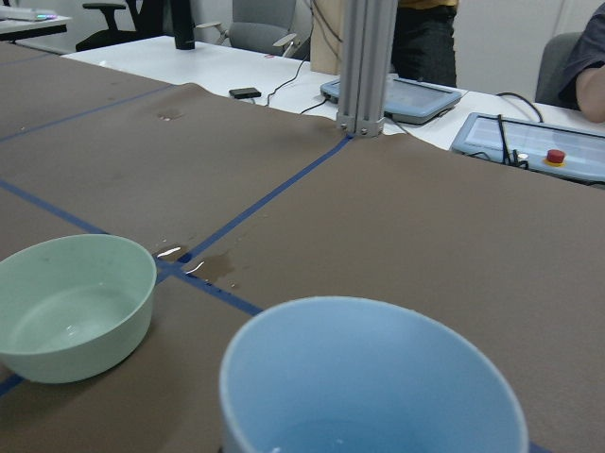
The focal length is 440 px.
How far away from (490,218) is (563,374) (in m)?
0.201

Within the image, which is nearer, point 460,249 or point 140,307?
point 140,307

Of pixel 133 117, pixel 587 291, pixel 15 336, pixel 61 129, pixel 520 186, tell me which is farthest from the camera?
pixel 133 117

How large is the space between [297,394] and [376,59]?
524 mm

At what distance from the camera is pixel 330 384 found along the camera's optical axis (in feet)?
0.555

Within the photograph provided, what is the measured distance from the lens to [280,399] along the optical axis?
160 millimetres

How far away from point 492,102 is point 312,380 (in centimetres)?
110.3

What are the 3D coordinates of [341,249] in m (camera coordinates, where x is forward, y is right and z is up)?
(0.417, 0.037, -0.024)

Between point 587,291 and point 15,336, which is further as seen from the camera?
point 587,291

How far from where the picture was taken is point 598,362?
312mm

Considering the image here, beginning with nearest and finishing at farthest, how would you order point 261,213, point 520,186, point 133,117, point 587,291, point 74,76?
point 587,291 < point 261,213 < point 520,186 < point 133,117 < point 74,76

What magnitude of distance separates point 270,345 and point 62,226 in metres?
0.367

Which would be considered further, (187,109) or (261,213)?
(187,109)

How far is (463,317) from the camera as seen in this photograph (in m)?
0.347

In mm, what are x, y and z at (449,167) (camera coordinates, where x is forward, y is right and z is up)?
(572, 192, 75)

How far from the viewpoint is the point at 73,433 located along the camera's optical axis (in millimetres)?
259

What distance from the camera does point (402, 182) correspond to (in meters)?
0.533

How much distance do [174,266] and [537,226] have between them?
37.0 centimetres

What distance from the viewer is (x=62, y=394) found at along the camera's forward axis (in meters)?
0.279

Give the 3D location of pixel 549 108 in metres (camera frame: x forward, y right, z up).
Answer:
(1.099, 0.624, 0.296)

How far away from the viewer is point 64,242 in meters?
0.339

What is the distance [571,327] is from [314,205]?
26.4 cm

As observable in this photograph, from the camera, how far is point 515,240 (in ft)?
1.433
